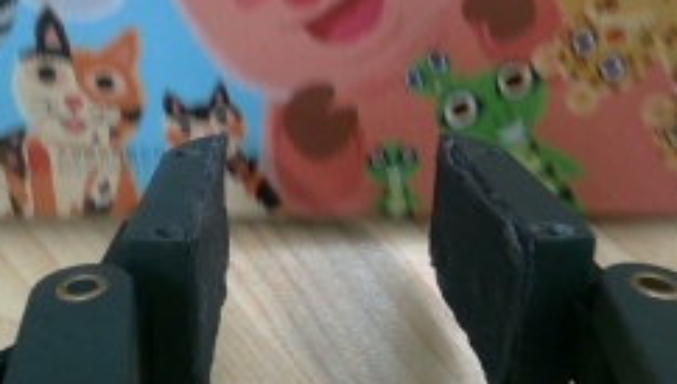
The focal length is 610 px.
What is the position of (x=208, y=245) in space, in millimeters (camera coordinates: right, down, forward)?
(-18, 7, 84)

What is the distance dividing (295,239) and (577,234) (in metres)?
0.100

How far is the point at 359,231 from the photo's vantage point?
0.167 m

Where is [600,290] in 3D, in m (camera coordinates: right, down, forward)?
(0.029, 0.011, 0.071)

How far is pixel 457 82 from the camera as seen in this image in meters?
0.152

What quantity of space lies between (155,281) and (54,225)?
0.104 metres

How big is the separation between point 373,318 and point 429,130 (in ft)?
0.161

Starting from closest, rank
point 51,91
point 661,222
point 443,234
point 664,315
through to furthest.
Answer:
point 664,315, point 443,234, point 51,91, point 661,222

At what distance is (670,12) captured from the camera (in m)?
0.150

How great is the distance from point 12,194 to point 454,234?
4.72 inches

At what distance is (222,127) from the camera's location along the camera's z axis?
5.96 inches

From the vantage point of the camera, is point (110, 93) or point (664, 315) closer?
point (664, 315)

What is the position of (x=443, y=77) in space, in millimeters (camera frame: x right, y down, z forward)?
(25, -28, 151)

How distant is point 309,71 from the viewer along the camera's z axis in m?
0.147

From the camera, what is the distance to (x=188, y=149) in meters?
0.100

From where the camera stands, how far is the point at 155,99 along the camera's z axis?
146mm

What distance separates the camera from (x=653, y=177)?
6.67 inches

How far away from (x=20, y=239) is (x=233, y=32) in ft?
0.271

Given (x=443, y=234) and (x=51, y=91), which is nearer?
(x=443, y=234)

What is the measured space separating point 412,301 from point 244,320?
0.139ft

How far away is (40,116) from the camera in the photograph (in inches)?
5.73

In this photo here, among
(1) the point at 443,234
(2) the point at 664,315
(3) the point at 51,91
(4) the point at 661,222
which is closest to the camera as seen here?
(2) the point at 664,315

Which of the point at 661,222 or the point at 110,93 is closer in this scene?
the point at 110,93
